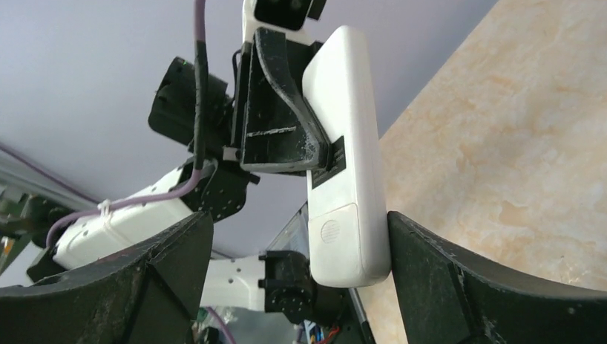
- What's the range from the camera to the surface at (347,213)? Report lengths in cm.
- Roughly 14.2 cm from the viewpoint.
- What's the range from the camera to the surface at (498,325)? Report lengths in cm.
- Roughly 6.3 cm from the viewpoint.
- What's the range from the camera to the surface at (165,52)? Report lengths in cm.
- Roughly 58.1 cm from the viewpoint.
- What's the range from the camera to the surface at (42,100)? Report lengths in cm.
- Roughly 59.0 cm from the viewpoint.
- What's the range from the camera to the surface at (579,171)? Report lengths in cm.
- Roughly 32.9 cm from the viewpoint.
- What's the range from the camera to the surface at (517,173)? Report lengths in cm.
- Roughly 38.4 cm from the viewpoint.
